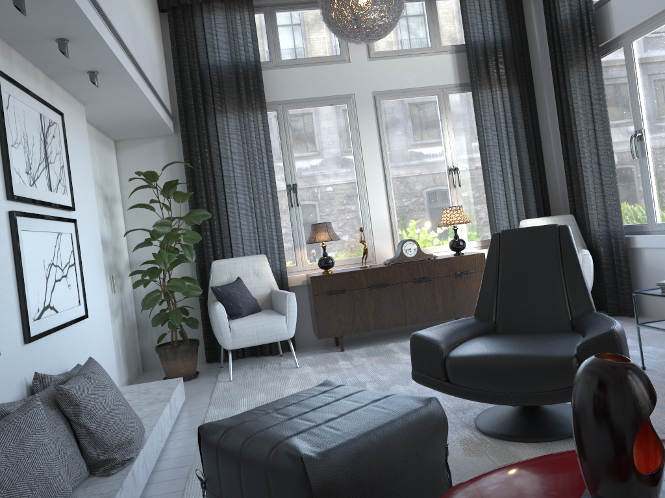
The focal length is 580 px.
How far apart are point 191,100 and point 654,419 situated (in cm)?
380

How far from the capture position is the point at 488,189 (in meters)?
4.93

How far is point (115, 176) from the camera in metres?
4.58

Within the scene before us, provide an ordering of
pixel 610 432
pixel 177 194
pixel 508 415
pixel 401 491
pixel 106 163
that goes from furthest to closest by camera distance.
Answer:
pixel 106 163 > pixel 177 194 > pixel 508 415 > pixel 401 491 > pixel 610 432

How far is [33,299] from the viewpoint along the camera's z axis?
2.33 meters

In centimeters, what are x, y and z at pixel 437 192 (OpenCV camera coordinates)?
(92, -30, 505)

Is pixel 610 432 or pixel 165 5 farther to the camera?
pixel 165 5

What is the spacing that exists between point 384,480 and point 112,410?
117cm

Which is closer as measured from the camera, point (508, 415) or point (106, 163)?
point (508, 415)

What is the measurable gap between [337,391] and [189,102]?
3312 mm

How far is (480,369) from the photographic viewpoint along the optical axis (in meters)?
2.24

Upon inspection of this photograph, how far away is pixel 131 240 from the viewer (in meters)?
4.67

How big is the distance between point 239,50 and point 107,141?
128cm

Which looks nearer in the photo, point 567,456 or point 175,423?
point 567,456

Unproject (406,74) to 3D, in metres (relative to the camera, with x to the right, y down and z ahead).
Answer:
(0.64, -1.32, 5.02)

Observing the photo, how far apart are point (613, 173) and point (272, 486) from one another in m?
3.75

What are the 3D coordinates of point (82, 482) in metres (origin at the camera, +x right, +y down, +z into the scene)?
(-0.88, 0.90, 2.02)

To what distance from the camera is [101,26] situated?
2.52 m

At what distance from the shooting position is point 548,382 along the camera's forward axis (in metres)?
2.12

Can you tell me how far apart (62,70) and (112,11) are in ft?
1.28

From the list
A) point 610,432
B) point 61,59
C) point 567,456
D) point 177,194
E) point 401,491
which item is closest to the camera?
point 610,432

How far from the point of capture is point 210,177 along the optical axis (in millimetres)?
4630

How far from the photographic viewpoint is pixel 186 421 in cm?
313
